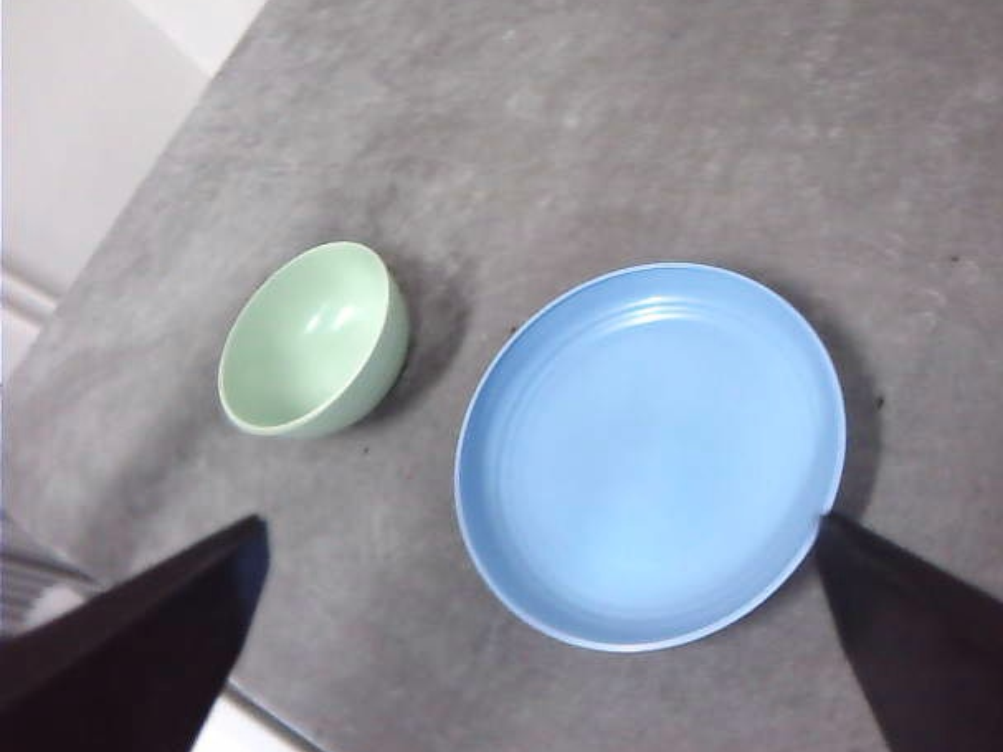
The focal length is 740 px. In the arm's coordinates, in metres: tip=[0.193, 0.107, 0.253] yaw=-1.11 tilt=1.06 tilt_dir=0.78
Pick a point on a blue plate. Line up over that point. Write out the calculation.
Blue plate: pixel (648, 453)
Going straight down, the gripper lands at: (834, 735)
Gap right in the picture ≈ -0.060 m
Gap up in the picture ≈ 0.130 m
Picture right, in the arm's axes = (cos(yaw), sin(yaw)) = (cos(-1.11), sin(-1.11)) = (0.445, -0.896)
Picture up, in the arm's axes = (-sin(yaw), cos(yaw)) = (0.896, 0.445)
Move = gap right × picture right + gap up × picture up = -0.060 × (0.445, -0.896) + 0.130 × (0.896, 0.445) = (0.090, 0.112) m
New position = tip + move = (0.193, 0.107) + (0.090, 0.112) = (0.283, 0.219) m
Distance to move = √(0.090² + 0.112²) = 0.144 m
Lined up already (within 0.02 m)? 0.144 ≥ 0.02, so no
